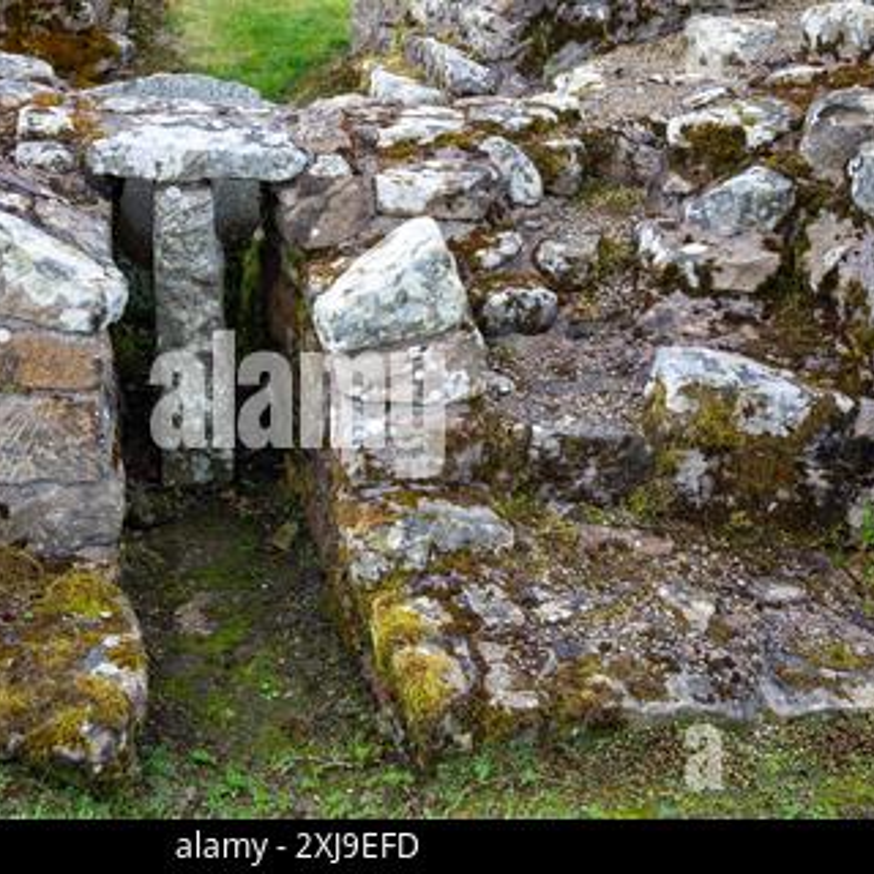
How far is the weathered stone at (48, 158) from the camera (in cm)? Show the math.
Edges: (13, 151), (75, 162)
Real size ≈ 29.6 cm
Size in pixels = √((75 - 13)² + (162 - 151)²) = 63 px
Focal length ≈ 1240 px
Distance = focal length × real size / size in pixels = 1240 × 29.6 / 63 = 582.6 cm
